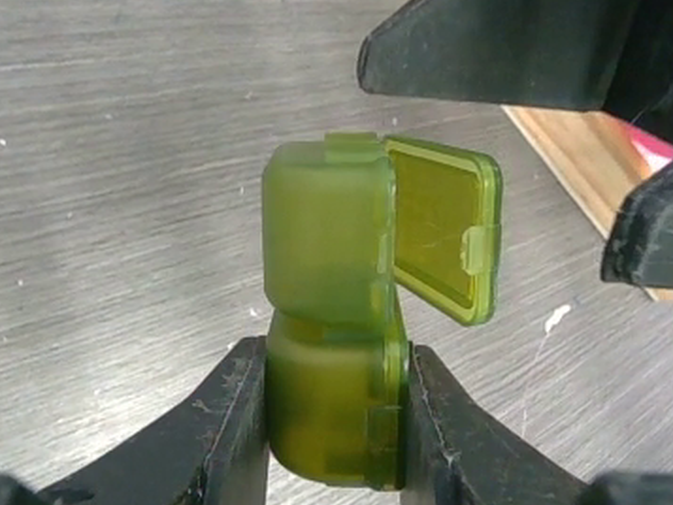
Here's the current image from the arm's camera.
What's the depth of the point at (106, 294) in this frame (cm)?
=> Somewhere near 28.6 cm.
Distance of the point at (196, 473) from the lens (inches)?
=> That's 3.2 in.
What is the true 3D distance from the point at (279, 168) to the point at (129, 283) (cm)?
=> approx 19.4 cm
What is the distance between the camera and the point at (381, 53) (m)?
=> The depth is 0.168 m.
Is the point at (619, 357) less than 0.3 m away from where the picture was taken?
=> No
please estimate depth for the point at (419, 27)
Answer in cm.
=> It's 16.8 cm away.
